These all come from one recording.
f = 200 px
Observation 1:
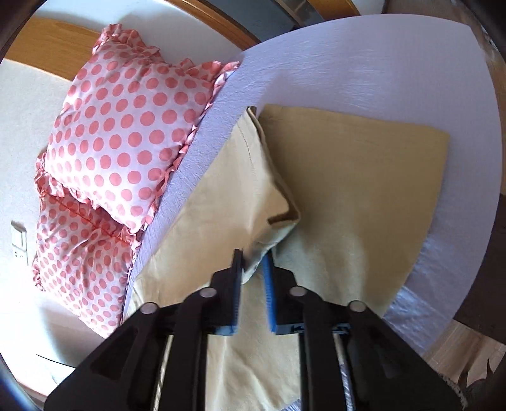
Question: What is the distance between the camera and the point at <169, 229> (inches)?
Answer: 11.2

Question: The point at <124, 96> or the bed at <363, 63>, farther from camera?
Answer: point at <124, 96>

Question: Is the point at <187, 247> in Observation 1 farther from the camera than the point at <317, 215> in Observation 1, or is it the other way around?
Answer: point at <187, 247> in Observation 1

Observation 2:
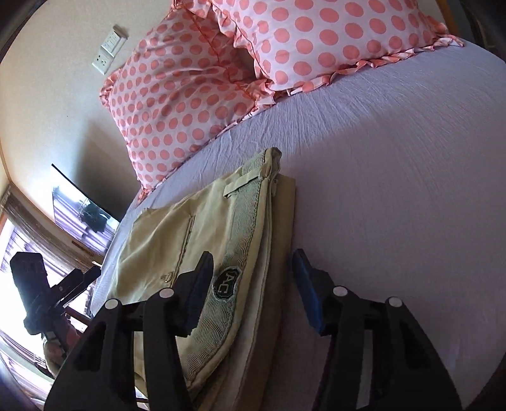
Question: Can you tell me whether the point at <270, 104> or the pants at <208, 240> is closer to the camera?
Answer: pants at <208, 240>

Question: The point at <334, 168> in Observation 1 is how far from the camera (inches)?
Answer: 4.7

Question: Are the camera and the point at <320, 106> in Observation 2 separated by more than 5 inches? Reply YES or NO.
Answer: YES

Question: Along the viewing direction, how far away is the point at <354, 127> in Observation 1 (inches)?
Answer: 4.5

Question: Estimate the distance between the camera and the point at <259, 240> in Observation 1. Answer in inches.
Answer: 4.5

